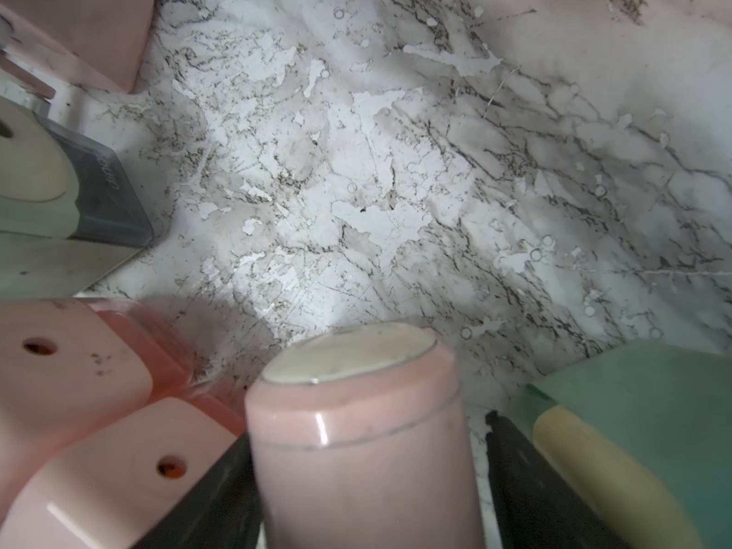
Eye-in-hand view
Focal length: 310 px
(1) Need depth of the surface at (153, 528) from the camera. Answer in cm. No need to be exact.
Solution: 6
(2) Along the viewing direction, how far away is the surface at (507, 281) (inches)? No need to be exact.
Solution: 6
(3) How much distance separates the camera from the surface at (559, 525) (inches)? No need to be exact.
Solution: 2
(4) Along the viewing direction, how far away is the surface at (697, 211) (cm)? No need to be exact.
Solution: 13
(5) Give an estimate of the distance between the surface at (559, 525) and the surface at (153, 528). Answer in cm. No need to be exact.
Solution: 8
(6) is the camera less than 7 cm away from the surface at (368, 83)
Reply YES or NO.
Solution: NO
